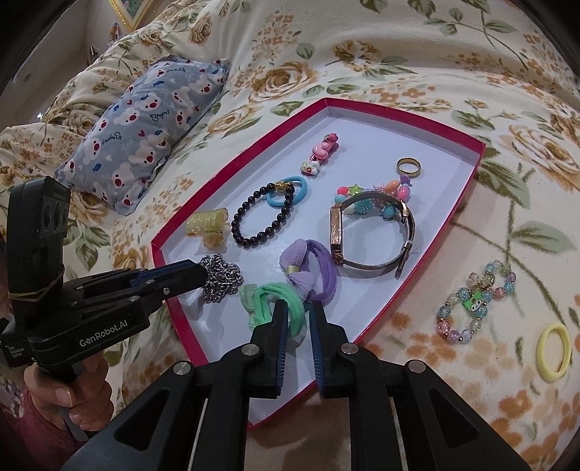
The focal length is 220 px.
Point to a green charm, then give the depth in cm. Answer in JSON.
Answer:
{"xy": [475, 304], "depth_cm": 9.9}

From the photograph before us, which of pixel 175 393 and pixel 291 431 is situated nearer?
pixel 175 393

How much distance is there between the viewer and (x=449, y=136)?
6.25 inches

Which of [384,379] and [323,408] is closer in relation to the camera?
[384,379]

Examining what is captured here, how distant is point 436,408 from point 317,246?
0.126m

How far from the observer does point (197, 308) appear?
17.6 centimetres

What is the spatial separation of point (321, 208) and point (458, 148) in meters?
0.154

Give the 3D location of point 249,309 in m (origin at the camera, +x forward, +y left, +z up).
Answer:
(0.148, 0.030, -0.042)

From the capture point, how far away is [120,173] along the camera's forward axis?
400mm

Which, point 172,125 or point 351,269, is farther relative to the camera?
point 172,125

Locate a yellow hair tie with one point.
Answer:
[553, 351]

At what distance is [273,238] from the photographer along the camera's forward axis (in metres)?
0.187

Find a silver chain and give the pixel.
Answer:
[221, 279]

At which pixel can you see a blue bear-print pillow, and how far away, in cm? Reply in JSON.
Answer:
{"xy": [145, 120], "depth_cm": 40.8}

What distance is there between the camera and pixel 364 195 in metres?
0.157

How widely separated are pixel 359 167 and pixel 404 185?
0.058 metres

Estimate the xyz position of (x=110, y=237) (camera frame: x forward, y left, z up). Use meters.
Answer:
(0.404, 0.443, 0.026)

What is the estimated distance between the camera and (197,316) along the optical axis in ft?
0.562

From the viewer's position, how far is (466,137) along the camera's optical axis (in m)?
0.144

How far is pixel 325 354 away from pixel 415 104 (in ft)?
1.119

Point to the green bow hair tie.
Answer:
[272,304]

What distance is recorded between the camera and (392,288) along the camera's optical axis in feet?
0.426
